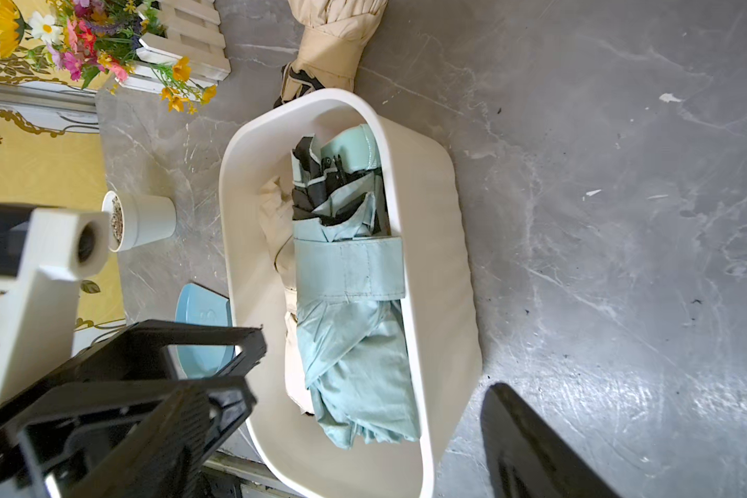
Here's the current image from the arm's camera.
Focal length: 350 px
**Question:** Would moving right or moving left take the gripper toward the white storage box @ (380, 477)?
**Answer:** Right

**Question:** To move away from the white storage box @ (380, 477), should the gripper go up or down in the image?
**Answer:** Up

